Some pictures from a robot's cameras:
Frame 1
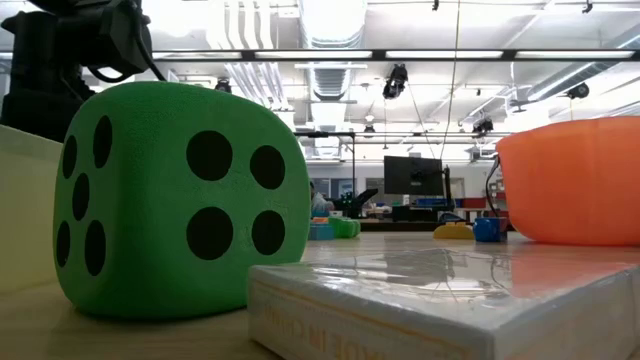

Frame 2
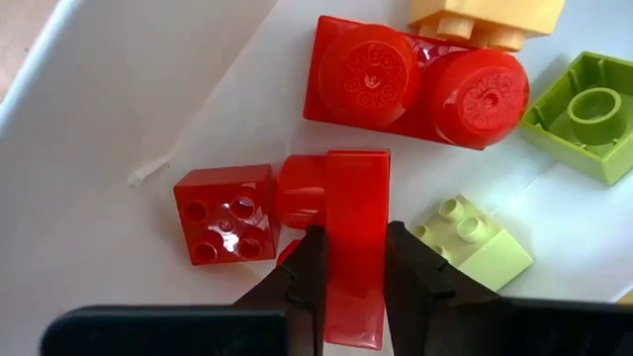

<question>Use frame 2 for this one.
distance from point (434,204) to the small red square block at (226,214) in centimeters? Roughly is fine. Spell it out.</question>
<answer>eight centimetres</answer>
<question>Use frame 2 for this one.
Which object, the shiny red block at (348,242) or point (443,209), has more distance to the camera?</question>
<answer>point (443,209)</answer>
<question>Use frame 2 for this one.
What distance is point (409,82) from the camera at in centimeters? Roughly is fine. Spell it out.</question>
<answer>eight centimetres</answer>
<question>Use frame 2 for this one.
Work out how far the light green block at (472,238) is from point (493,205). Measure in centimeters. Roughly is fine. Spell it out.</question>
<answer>three centimetres</answer>
